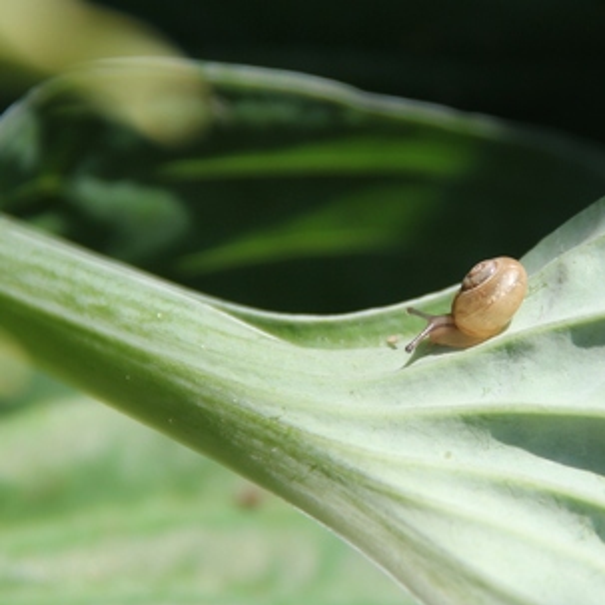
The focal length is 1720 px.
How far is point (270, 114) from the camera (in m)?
0.231
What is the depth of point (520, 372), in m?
0.175
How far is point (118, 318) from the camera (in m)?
0.183
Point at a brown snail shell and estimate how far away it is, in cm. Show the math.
Location: (478, 306)
Opposite edges: (406, 350), (524, 268)
Apparent size = sqrt((524 - 406)^2 + (350 - 268)^2) = 144 px
Real size: about 1.5 cm
Depth = focal length * real size / apparent size = 1720 * 1.5 / 144 = 17.9 cm
